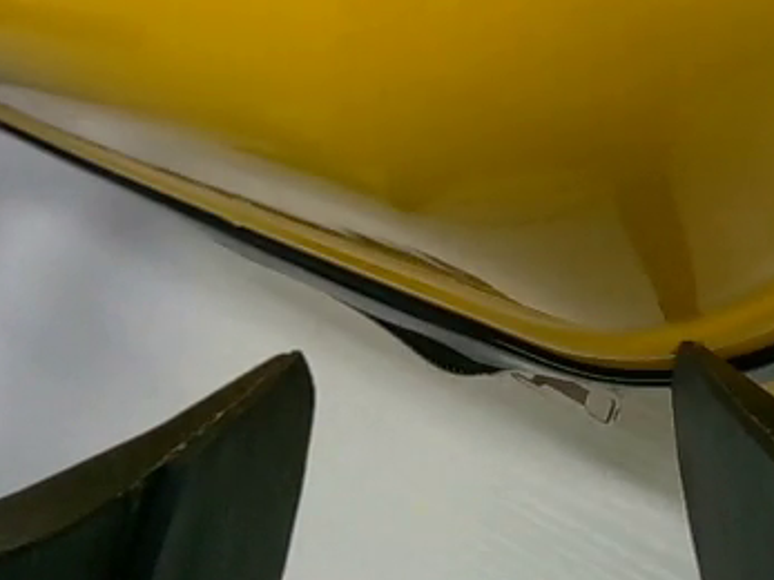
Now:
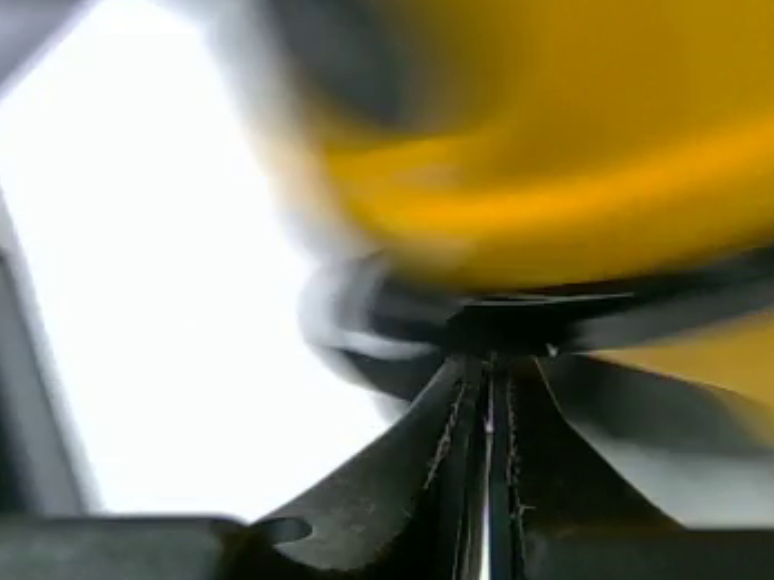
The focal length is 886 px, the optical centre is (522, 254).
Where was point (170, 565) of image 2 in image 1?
on the gripper
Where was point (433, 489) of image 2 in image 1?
on the gripper
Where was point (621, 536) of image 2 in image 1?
on the gripper
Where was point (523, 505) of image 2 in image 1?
on the gripper
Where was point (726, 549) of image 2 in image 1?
on the gripper
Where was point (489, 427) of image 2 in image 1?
on the gripper
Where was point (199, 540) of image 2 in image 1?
on the gripper
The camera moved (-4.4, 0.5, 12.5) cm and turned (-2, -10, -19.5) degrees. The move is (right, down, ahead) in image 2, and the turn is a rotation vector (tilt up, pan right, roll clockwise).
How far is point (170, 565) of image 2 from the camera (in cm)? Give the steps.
Match in image 1: it moves with the camera, so can't triangulate
Depth ~ 3.3 cm
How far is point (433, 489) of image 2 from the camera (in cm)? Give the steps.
Match in image 1: it moves with the camera, so can't triangulate
Depth ~ 8.7 cm
